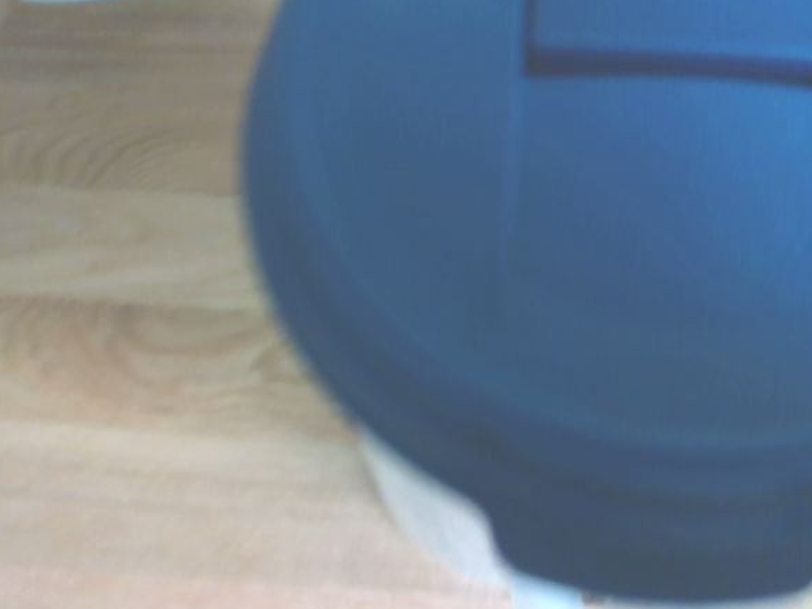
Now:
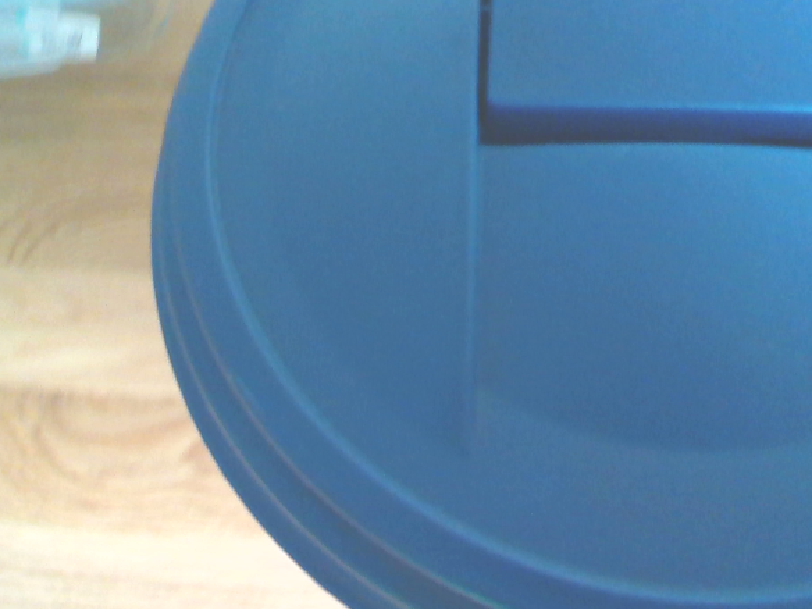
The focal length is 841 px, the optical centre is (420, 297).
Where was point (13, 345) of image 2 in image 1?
[85, 262]
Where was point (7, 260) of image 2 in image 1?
[76, 185]
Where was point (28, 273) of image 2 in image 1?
[97, 196]
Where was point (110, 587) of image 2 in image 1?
[186, 485]
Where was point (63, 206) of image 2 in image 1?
[129, 134]
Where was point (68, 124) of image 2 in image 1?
[131, 58]
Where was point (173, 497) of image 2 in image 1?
[244, 402]
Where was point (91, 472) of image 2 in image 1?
[164, 379]
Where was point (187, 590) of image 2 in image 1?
[260, 487]
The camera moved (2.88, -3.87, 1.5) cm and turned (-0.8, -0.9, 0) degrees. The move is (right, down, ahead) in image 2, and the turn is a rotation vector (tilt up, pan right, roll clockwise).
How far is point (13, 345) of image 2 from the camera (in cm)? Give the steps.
Same point in image 1: (85, 262)
Lens distortion: small
Without the rotation = (85, 262) rotated by (0.8, 0.9, 0) degrees = (100, 250)
Disparity in y = 250 - 345 = -95 px
Pixels from centre = 250 - 297 = -47 px
Depth = (focal length · move down - pixels from centre · move ahead) / disparity = (841 · (-3.87) - (-47) · 1.5) / (-95) = (-3254.67 - (-70.5)) / (-95) = -3184.17 / (-95) = 33.5 cm
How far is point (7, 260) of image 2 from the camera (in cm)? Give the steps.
Same point in image 1: (76, 185)
Lens distortion: small
Without the rotation = (76, 185) rotated by (0.8, 0.9, 0) degrees = (91, 174)
Disparity in y = 174 - 260 = -86 px
Pixels from centre = 174 - 297 = -123 px
Depth = (focal length · move down - pixels from centre · move ahead) / disparity = (841 · (-3.87) - (-123) · 1.5) / (-86) = (-3254.67 - (-184.5)) / (-86) = -3070.17 / (-86) = 35.7 cm
